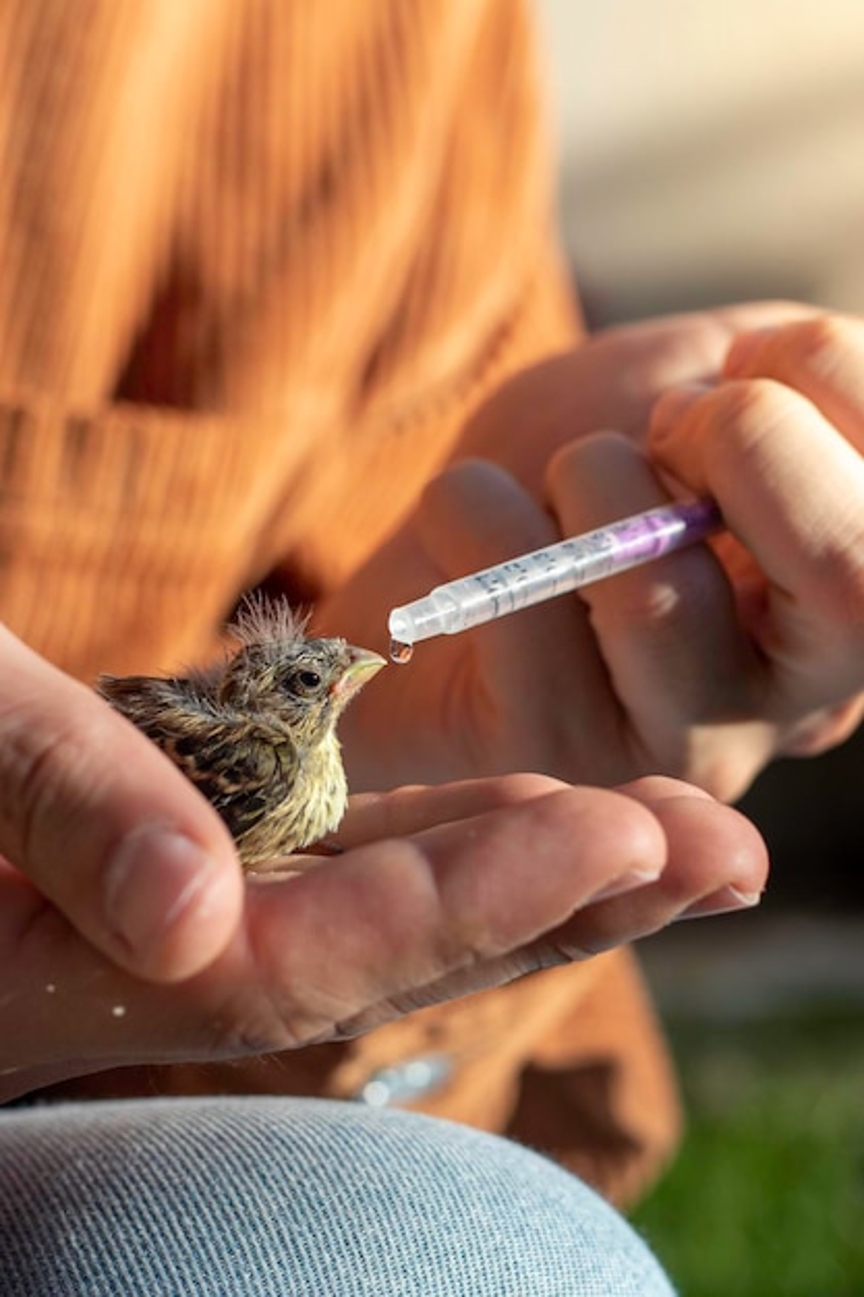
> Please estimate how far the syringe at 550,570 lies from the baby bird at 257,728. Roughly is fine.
The distance from the syringe at 550,570 to the baby bird at 257,728 is 3 in.
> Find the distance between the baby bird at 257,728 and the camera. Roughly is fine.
Seen from the camera, the baby bird at 257,728 lies at a depth of 17 in.
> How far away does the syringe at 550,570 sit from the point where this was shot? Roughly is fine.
The syringe at 550,570 has a depth from the camera of 19 in.
